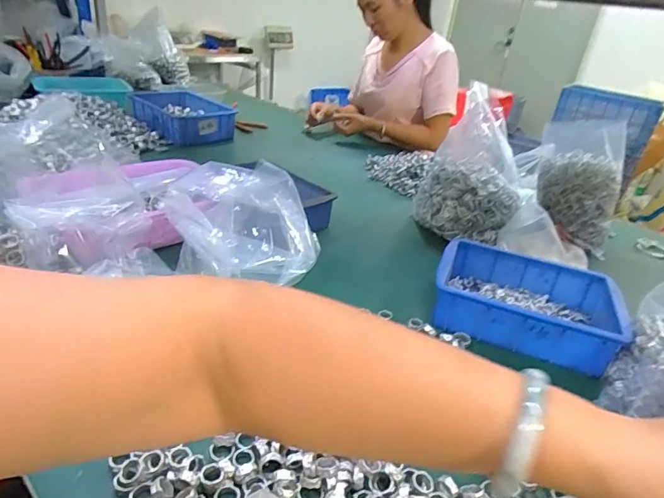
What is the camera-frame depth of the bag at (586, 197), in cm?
90.8
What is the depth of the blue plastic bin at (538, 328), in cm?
65.7
